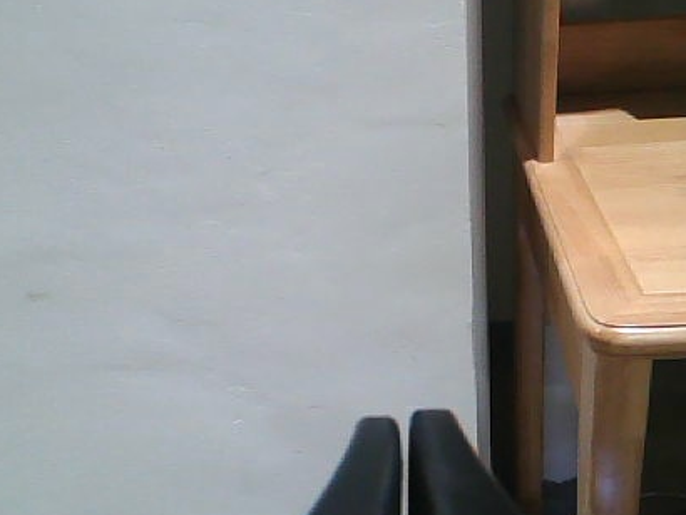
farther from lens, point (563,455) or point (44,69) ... point (563,455)
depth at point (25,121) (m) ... 0.791
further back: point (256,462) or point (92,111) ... point (256,462)
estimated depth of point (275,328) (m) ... 0.874
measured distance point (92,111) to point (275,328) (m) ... 0.277
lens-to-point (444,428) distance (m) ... 0.109
